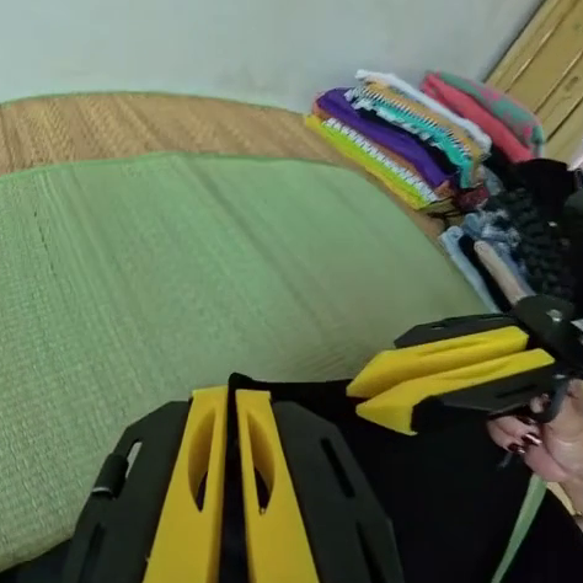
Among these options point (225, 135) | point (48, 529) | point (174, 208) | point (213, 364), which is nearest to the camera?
point (48, 529)

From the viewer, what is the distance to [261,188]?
1.971 ft

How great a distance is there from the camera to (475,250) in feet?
2.49

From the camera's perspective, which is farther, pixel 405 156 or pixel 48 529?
pixel 405 156

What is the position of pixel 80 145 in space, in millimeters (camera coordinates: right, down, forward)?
(-327, -267, 506)

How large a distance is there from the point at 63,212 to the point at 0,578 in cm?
40.7

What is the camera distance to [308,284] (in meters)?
0.47

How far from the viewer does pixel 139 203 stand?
451mm

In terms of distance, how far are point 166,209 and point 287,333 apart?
0.783ft

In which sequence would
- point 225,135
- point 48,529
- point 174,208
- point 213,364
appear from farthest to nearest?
point 225,135 > point 174,208 > point 213,364 > point 48,529

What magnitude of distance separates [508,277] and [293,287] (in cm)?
53.0

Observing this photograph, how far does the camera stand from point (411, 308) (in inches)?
22.17

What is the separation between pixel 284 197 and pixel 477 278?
0.47 metres

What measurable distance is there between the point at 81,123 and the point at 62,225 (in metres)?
0.32

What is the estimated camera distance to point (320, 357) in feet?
1.28

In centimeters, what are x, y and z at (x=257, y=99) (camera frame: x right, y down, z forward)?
(-7.4, -55.4, 95.1)

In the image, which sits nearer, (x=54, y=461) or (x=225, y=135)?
(x=54, y=461)

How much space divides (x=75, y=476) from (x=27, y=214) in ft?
1.11

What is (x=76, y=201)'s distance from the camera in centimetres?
41.1

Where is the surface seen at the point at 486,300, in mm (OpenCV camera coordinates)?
(439, -5, 747)

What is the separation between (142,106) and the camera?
2.237ft

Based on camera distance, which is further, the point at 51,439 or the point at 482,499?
the point at 482,499

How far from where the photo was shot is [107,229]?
1.297ft
